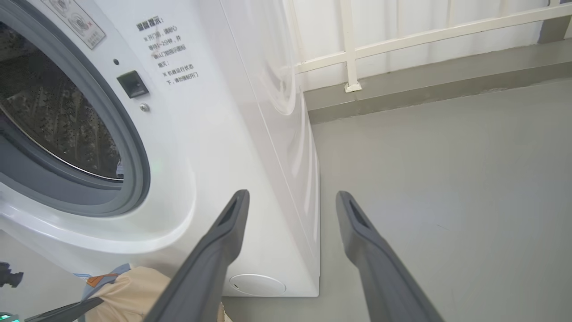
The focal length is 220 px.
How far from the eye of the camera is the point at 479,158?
504 mm

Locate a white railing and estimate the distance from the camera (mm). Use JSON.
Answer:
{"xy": [353, 49], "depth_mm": 704}

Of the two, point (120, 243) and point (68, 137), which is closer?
point (120, 243)

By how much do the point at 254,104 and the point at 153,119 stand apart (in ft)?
0.30

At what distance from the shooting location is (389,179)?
538mm

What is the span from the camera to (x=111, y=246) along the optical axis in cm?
33.9

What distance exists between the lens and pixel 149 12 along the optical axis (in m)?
0.13

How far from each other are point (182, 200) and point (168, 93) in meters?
0.14

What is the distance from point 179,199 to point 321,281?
0.31m

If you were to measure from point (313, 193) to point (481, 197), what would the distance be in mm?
339

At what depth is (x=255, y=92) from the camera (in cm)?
19.9

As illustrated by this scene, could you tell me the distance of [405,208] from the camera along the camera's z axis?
468mm

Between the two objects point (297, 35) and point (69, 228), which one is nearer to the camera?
point (69, 228)

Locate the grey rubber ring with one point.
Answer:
[67, 197]

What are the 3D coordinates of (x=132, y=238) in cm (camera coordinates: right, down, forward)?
(-23.5, 12.0, 32.9)

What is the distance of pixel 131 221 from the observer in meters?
0.31

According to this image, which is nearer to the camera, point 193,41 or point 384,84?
point 193,41

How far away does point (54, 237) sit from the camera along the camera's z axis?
0.34 meters

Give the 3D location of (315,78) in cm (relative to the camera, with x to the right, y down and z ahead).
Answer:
(10.8, -30.5, 81.3)
